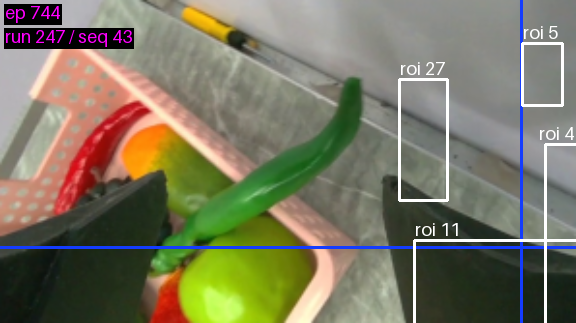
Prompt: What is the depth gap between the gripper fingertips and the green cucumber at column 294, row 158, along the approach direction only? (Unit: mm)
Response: It's 22 millimeters.

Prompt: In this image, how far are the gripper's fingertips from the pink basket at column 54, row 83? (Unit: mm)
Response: Around 265 millimeters, I'd say.

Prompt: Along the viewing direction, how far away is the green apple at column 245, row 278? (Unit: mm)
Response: 212 millimeters from the camera.

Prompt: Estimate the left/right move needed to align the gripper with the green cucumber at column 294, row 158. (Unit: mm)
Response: I'd say 9 millimeters right.

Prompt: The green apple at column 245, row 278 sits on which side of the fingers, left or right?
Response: From what I can see, left.

